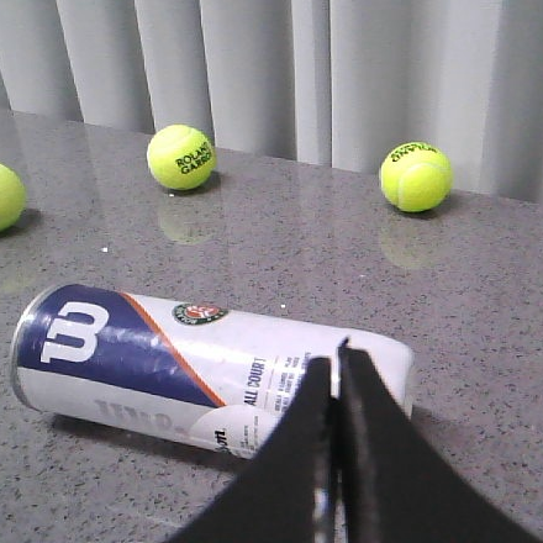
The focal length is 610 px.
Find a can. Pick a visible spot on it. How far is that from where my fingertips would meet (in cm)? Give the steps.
Where the fingertips would meet: at (343, 399), depth ~ 11.7 cm
Can: at (201, 375), depth ~ 29.3 cm
Forward = object depth - fingertip depth = 29.3 - 11.7 = 17.6 cm
Right of the fingertips ~ -6.4 cm
Down from the fingertips ~ 3.7 cm
Total distance = sqrt(forward**2 + right**2 + down**2) = sqrt(17.6**2 + (-6.4)**2 + 3.7**2) = 19.1 cm
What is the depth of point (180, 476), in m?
0.323
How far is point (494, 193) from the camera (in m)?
0.639
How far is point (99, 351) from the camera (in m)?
0.309
